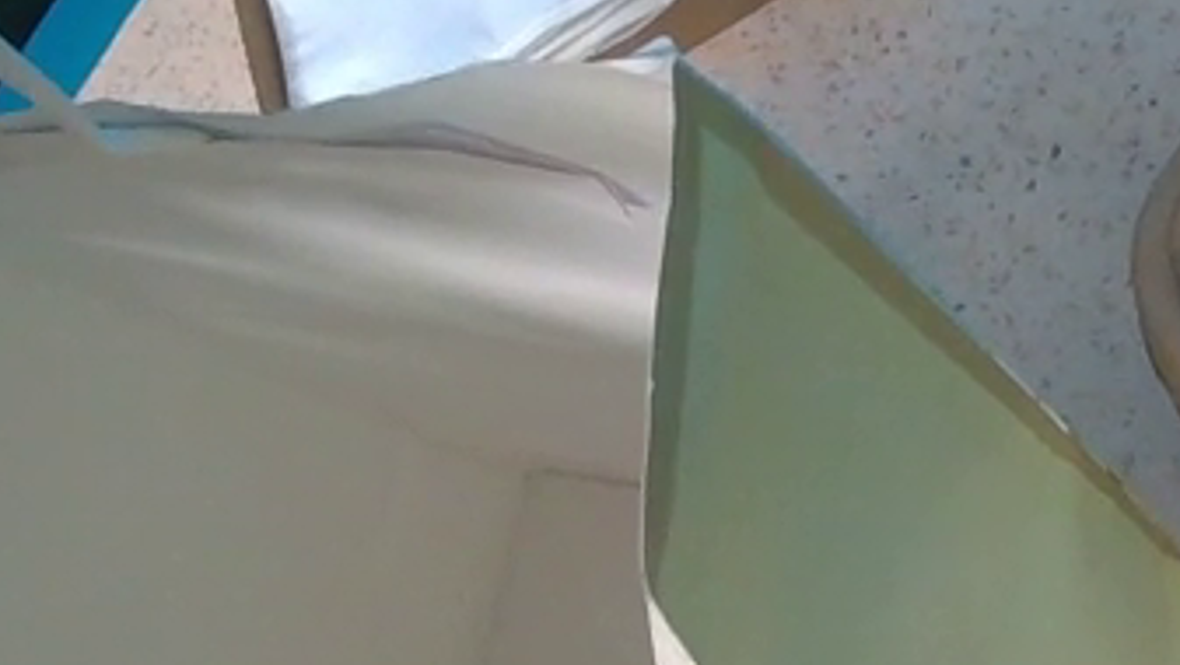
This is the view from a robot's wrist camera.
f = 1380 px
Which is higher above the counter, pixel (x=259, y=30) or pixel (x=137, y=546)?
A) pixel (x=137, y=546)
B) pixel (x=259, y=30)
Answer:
A
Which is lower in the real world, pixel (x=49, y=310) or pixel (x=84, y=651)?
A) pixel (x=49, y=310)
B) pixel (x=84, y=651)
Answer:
B
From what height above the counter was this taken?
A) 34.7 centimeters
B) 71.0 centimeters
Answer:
A
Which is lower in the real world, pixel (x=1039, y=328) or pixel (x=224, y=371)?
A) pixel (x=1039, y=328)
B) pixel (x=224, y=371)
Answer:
A
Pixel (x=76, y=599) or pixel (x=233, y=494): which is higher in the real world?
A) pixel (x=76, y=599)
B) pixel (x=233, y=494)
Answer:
A
